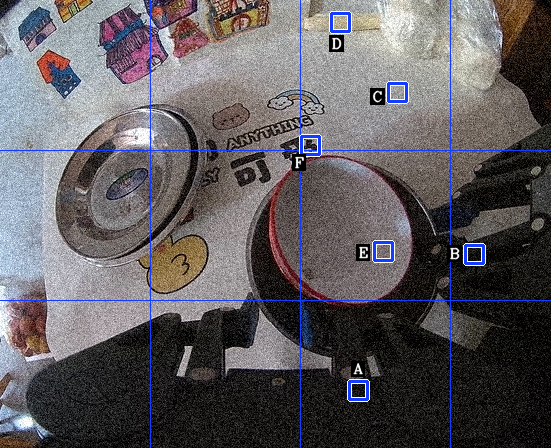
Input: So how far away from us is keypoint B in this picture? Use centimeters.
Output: 9.4
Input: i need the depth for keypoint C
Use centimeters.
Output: 24.4
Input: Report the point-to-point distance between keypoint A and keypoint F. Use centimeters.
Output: 21.3
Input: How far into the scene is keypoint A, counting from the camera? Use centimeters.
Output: 5.3
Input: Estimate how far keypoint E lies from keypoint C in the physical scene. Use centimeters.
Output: 21.8
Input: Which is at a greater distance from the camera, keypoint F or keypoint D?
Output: keypoint D
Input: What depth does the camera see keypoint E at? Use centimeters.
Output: 14.5
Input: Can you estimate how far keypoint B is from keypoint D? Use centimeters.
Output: 35.3
